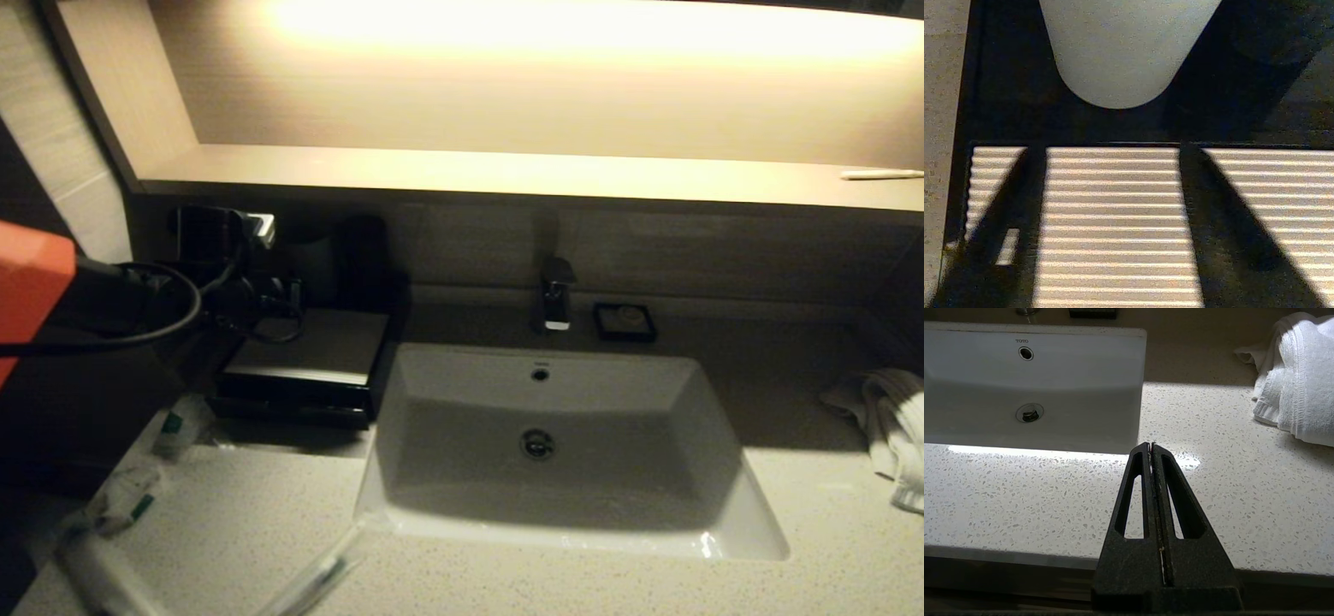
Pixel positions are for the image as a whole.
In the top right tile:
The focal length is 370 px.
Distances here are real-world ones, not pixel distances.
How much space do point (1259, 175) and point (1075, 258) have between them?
95mm

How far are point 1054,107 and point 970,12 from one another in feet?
0.25

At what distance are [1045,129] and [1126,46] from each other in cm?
6.5

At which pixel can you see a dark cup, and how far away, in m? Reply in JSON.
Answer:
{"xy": [1288, 12], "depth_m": 0.178}

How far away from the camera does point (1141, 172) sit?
0.584 ft

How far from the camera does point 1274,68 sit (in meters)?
0.20

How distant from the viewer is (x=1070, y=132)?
18.1 cm

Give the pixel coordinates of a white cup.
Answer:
(1118, 28)

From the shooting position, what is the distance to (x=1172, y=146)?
0.18 m

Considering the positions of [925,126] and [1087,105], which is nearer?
[1087,105]

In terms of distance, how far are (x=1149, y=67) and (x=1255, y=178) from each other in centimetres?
7.6

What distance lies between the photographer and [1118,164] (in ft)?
0.58

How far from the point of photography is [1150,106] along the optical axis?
0.623 ft

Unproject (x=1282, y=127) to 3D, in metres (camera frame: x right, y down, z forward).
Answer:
(0.075, -0.012, 0.193)

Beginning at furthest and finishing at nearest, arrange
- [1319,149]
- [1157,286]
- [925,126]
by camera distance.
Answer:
[925,126]
[1319,149]
[1157,286]

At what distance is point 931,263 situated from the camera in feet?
0.68

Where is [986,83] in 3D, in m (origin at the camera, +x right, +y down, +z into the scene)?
(-0.074, -0.037, 0.185)

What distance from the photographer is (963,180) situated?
0.17 meters

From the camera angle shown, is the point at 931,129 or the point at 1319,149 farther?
the point at 931,129
